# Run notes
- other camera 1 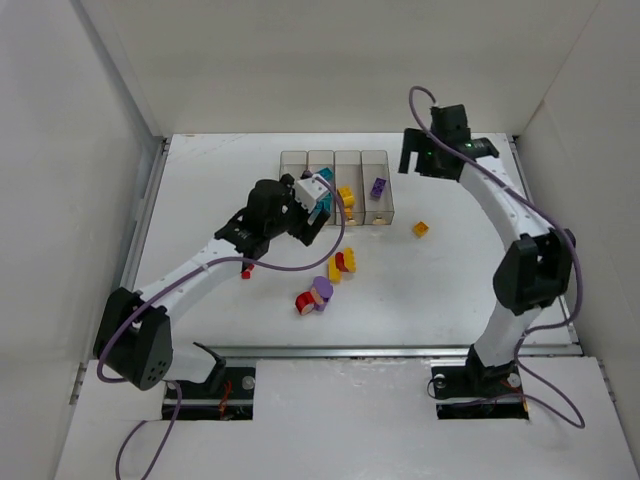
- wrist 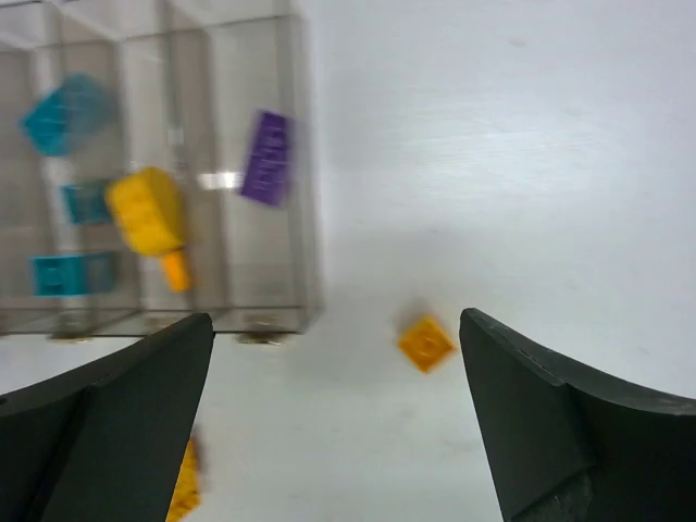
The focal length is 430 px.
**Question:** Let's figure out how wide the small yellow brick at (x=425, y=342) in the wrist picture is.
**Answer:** 3.2 centimetres

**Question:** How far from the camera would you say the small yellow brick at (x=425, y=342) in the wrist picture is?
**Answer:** 30.9 centimetres

